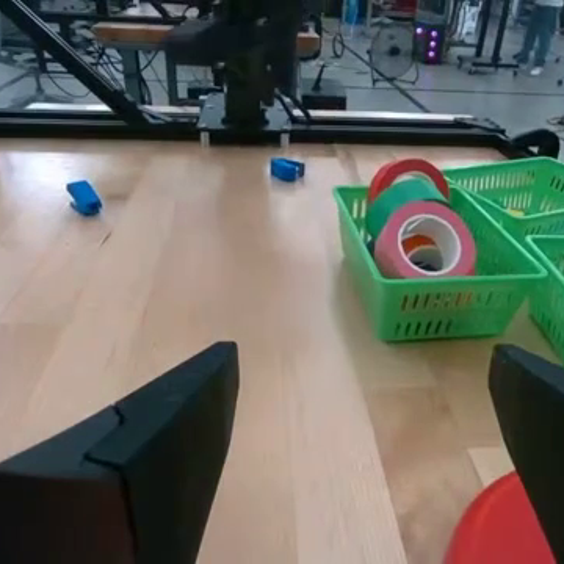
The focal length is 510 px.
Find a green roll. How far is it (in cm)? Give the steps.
Position in the image: (409, 190)
Edges: (365, 220), (434, 186)
Span in pixels = √((434 - 365)² + (220 - 186)²) = 77 px
Physical span ≈ 5.6 cm
Depth = focal length · physical span / span in pixels = 510 · 5.6 / 77 = 37.1 cm
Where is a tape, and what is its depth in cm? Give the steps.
Position in the image: (423, 218)
Edges: (378, 239), (472, 239)
Span in pixels = 472 - 378 = 94 px
Physical span ≈ 6.2 cm
Depth = focal length · physical span / span in pixels = 510 · 6.2 / 94 = 33.6 cm
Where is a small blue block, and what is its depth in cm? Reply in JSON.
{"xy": [85, 202], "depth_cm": 47.2}
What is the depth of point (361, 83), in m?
3.419
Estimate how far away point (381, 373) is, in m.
0.316
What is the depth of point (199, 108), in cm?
75.0
